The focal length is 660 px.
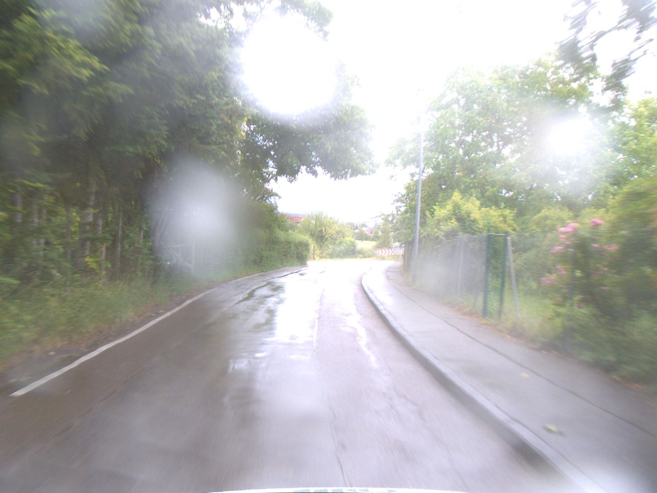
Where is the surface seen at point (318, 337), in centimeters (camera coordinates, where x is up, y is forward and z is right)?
(-142, 1085, -17)

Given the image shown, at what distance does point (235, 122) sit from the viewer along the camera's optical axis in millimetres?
13153

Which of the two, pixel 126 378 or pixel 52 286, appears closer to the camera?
pixel 126 378

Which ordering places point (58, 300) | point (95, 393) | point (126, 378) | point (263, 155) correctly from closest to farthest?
point (95, 393)
point (126, 378)
point (58, 300)
point (263, 155)

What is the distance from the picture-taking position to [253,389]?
22.9 feet

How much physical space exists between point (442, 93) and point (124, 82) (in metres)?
19.6

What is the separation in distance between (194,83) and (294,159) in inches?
442

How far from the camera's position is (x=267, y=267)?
102 feet

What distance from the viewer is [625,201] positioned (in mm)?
7449

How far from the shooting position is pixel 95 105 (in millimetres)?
7598

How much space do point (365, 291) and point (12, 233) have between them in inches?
497

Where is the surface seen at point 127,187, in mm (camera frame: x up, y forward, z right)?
(1237, 14387, -4410)

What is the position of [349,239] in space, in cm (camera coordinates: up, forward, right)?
(77, 7389, 236)

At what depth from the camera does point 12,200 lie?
7.64 metres

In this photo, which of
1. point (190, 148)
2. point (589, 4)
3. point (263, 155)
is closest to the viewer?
point (589, 4)

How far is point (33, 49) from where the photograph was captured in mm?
6435

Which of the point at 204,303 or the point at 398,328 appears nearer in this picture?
the point at 398,328

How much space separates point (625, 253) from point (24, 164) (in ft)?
24.8

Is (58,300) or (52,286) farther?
(58,300)

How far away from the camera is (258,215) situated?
100ft

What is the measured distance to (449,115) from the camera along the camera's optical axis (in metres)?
26.3

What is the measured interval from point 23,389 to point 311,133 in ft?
37.1

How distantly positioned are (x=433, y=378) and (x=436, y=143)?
71.2 ft
